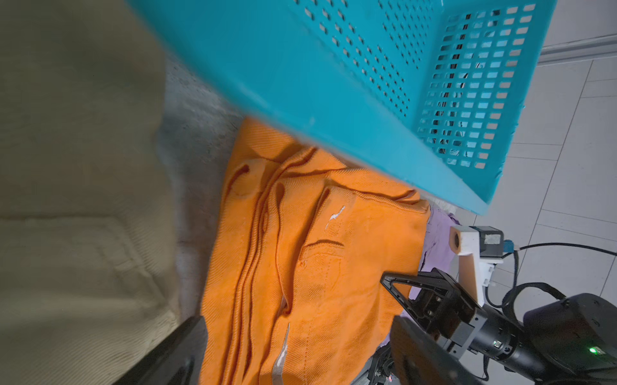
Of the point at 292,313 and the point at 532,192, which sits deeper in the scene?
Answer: the point at 532,192
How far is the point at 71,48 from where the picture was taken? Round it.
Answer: 8 centimeters
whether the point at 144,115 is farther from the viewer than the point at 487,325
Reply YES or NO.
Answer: NO
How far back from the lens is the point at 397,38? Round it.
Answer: 21 centimeters
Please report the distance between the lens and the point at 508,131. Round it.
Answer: 23 centimeters
